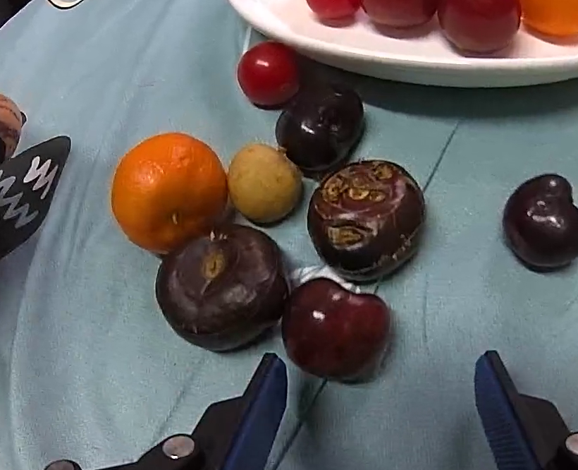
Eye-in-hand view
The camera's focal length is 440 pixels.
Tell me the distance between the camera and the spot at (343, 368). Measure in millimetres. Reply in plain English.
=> Relative to the camera, the spot at (343, 368) sits at a depth of 121mm.
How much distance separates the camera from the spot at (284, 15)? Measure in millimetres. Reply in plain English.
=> Seen from the camera, the spot at (284, 15) lies at a depth of 217mm.
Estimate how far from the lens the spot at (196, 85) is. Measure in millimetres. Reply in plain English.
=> In camera coordinates, the spot at (196, 85) has a depth of 221mm.
